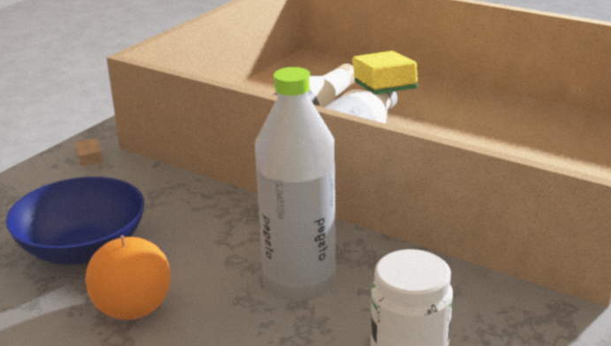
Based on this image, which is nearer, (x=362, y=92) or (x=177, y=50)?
(x=362, y=92)

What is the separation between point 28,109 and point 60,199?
1853 millimetres

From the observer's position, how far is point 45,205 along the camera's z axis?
90.1 cm

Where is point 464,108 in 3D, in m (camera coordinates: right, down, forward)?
(0.208, -0.085, 1.137)

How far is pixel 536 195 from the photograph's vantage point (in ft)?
2.511

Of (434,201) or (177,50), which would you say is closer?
(434,201)

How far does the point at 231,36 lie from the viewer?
1.185 m

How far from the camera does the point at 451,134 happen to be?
3.514 ft

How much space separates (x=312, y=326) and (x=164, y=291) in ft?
0.438

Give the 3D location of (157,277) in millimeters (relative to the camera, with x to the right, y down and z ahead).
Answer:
(-128, 90, 750)

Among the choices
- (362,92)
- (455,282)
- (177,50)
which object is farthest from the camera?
(177,50)

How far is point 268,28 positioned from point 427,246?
1.690 feet

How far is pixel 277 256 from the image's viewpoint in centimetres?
77.5

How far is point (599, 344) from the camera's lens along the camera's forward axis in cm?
73.0

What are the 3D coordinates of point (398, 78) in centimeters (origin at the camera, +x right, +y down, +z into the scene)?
(11.1, -11.4, 103.7)

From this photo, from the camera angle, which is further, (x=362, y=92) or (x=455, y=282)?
(x=362, y=92)

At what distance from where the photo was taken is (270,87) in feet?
3.983

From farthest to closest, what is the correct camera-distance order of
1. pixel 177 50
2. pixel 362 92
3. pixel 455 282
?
pixel 177 50
pixel 362 92
pixel 455 282

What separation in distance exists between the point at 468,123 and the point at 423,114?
0.199 ft

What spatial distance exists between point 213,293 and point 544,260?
30.6 cm

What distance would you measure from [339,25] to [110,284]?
0.667 meters

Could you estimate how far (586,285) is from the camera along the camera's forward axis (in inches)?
30.58

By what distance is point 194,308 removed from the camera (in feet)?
2.581
